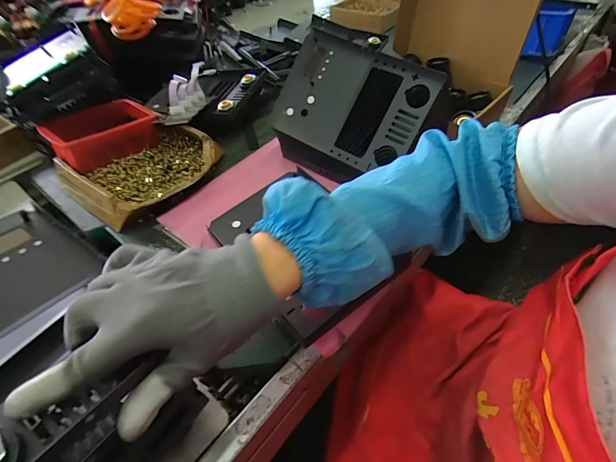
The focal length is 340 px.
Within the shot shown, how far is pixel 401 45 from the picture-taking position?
0.624 metres

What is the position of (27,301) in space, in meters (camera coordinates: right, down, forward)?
(-0.331, 0.084, 0.402)

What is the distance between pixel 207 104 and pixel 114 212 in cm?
27.2

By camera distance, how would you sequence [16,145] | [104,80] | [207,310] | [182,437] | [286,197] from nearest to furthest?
[207,310]
[286,197]
[182,437]
[104,80]
[16,145]

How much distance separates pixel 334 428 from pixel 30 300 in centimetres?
47.6

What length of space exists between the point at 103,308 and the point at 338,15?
979 millimetres

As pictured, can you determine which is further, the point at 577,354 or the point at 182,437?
the point at 182,437

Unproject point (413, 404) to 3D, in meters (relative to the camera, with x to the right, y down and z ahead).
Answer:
(0.154, 0.253, 0.498)

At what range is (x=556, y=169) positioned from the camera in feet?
0.810

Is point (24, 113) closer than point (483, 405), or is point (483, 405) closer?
point (483, 405)

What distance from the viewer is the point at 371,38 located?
78.8cm

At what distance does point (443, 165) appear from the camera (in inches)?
11.05

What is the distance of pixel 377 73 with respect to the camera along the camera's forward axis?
47.1cm

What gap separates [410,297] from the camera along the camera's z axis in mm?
567

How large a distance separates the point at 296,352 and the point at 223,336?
150mm

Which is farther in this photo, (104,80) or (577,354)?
(104,80)

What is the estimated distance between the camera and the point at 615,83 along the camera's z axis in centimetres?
91.2

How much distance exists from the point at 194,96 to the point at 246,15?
776 mm

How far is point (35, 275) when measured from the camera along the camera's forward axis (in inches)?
16.24

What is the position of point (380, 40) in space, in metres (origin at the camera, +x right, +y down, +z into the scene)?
(0.168, -0.441, 0.790)

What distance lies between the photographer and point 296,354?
343 millimetres

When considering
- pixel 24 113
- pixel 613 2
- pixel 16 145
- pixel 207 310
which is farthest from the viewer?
pixel 613 2

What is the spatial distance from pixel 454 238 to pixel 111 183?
18.42 inches
